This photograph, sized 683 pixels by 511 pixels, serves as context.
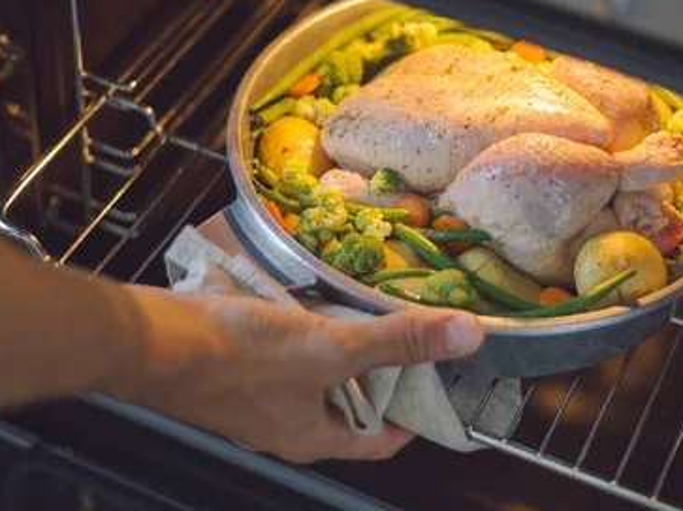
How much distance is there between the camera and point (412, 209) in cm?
107

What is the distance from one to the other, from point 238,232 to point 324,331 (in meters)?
0.16

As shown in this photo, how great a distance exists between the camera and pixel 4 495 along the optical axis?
1194 mm

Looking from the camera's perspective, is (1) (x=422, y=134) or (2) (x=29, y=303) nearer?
(2) (x=29, y=303)

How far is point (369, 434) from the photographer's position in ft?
3.30

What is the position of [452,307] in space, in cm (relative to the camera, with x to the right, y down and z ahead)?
(8, 4, 101)

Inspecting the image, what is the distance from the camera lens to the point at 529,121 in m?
1.05

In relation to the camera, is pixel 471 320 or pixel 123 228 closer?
pixel 471 320

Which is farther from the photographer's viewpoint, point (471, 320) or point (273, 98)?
point (273, 98)

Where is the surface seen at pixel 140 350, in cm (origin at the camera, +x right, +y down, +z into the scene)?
(-11, 5, 79)

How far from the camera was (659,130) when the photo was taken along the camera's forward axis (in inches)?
43.9

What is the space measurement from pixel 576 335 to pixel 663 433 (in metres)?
0.22

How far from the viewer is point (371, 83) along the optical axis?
112 centimetres

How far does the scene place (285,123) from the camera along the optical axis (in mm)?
1135

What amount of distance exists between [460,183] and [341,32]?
235 millimetres

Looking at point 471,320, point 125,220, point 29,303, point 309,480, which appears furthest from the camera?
point 125,220

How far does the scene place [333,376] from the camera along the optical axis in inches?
36.7

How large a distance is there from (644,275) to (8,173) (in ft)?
1.70

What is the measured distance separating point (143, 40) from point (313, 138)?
0.70 ft

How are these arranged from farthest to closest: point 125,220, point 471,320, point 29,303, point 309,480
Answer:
point 125,220, point 309,480, point 471,320, point 29,303

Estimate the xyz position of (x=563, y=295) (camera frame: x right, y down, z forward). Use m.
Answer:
(0.16, 0.03, 1.03)

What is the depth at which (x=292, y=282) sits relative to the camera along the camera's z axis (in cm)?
101

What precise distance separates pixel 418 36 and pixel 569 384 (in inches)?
12.6
